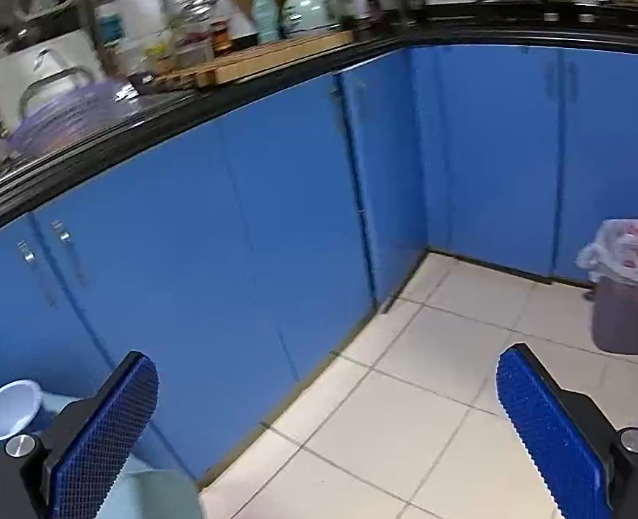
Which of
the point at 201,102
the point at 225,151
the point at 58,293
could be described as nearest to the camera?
the point at 58,293

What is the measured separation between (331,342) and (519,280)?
0.664 m

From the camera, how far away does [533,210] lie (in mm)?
1207

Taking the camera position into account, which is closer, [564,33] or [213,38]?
[564,33]

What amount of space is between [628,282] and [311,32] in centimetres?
116.0

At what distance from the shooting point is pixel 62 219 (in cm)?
57.3

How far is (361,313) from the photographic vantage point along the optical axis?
1.306 m

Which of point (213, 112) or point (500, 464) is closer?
point (213, 112)

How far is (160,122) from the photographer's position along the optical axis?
0.670 meters

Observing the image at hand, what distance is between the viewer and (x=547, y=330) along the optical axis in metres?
1.152

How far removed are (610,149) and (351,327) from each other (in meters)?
0.887

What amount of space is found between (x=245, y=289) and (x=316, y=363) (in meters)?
0.377

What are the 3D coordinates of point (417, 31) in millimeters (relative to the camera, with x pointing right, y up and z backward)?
(292, 669, -1157)

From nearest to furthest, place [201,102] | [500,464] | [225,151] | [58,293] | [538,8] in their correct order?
[58,293], [201,102], [225,151], [500,464], [538,8]

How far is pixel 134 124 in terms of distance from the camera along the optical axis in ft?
2.148

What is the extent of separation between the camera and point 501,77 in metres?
1.045

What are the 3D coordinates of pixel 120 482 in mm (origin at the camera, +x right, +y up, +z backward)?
(-174, -199, -325)

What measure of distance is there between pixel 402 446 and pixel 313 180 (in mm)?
655

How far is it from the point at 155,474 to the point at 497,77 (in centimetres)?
117.0

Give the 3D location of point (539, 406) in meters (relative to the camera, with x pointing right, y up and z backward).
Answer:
(0.050, -0.035, -0.089)

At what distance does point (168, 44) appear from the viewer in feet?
3.568

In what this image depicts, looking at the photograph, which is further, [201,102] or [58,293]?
[201,102]

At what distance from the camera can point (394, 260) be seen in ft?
4.484
